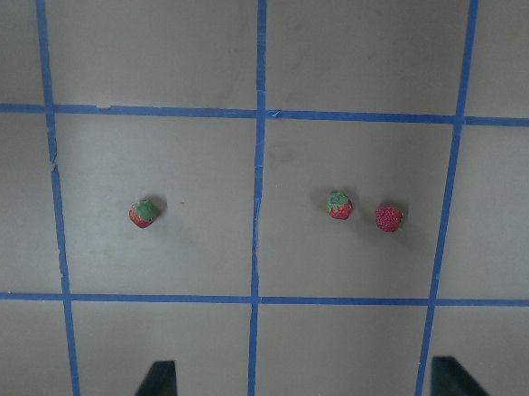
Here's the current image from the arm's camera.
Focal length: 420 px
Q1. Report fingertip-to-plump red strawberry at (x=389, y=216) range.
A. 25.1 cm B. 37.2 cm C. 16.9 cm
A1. B. 37.2 cm

